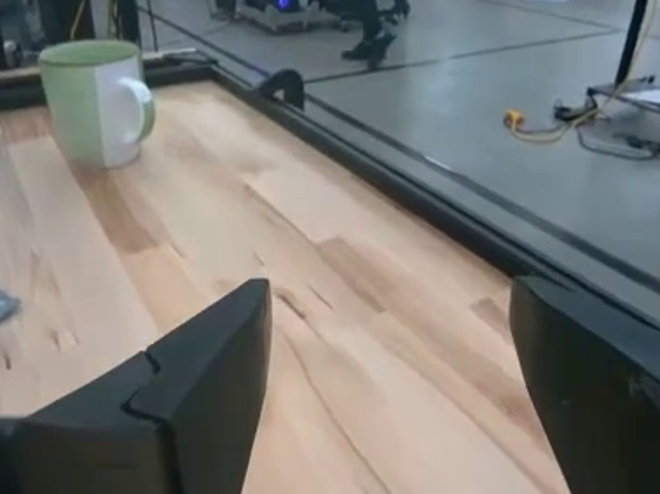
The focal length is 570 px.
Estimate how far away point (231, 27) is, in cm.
502.5
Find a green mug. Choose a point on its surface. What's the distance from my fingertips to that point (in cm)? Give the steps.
Where the fingertips would meet: at (392, 296), depth ≈ 10.9 cm
Green mug: at (96, 91), depth ≈ 49.1 cm
Ahead = object depth - fingertip depth = 49.1 - 10.9 = 38.2 cm
Right of the fingertips ≈ -21.9 cm
Down from the fingertips ≈ -11.2 cm
Distance = √(ahead² + right² + down²) = √(38.2² + (-21.9)² + (-11.2)²) = 45.4 cm
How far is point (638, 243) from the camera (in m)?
2.07
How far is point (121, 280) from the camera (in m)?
0.39
